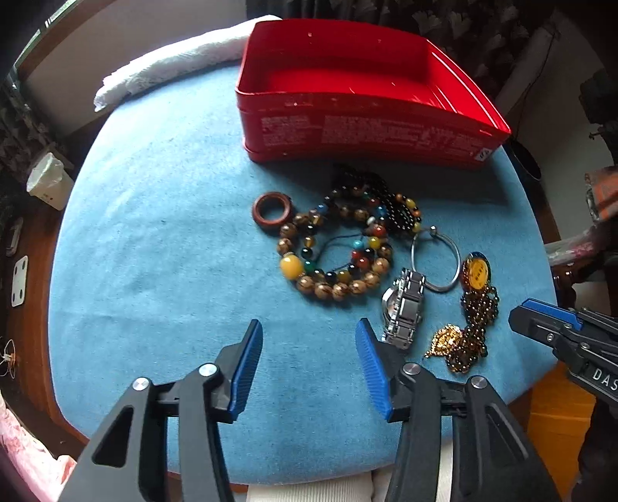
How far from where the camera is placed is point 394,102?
0.13m

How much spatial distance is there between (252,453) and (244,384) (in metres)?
0.09

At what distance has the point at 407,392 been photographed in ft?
0.22

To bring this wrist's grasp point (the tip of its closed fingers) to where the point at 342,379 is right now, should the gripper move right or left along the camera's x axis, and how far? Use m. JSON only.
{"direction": "right", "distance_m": 0.022}

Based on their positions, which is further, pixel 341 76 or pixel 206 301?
pixel 341 76

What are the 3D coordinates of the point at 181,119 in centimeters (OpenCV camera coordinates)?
(-14.4, -16.2, 20.3)

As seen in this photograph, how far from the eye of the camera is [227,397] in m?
0.07

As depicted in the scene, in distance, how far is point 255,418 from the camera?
12.7 cm

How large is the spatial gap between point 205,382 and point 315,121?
0.17 m

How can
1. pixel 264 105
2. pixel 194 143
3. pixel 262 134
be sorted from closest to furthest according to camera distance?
pixel 264 105
pixel 262 134
pixel 194 143

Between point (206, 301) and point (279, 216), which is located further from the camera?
point (279, 216)

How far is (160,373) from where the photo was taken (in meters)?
0.13

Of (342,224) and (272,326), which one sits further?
(342,224)

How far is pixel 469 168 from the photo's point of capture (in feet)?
0.65

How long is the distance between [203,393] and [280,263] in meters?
0.10

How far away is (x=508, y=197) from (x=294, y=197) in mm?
245

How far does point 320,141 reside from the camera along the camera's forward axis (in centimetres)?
16.7

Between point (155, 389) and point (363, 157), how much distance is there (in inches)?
8.36

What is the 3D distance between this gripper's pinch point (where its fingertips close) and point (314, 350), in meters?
0.03

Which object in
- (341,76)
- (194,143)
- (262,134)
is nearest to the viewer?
(262,134)

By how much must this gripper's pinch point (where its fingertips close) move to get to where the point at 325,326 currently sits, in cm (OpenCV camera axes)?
(1.1, 0.6, 1.8)

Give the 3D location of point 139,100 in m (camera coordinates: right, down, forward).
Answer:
(-0.255, -0.244, 0.223)

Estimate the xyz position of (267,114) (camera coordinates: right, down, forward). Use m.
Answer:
(-0.028, -0.100, 0.136)

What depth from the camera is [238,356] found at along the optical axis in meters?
0.09

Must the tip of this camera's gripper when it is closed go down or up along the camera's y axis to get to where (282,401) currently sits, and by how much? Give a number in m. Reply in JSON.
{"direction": "down", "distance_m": 0.053}

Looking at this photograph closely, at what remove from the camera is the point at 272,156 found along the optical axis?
0.18 metres

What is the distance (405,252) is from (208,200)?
0.517ft
